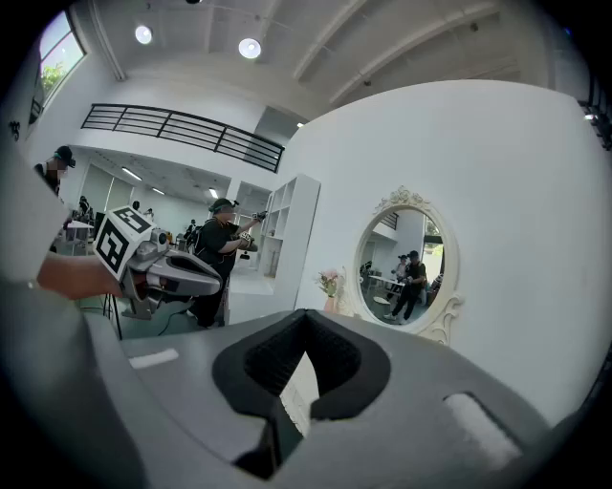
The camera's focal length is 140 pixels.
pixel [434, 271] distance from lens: 1.5 feet
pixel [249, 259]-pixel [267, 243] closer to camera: Pixel [267, 243]
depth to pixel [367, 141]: 2.8 feet
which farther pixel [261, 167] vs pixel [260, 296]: Pixel [261, 167]
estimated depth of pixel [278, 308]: 4.1 feet
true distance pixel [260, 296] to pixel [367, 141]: 4.8 feet
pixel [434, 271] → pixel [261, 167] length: 11.5 feet
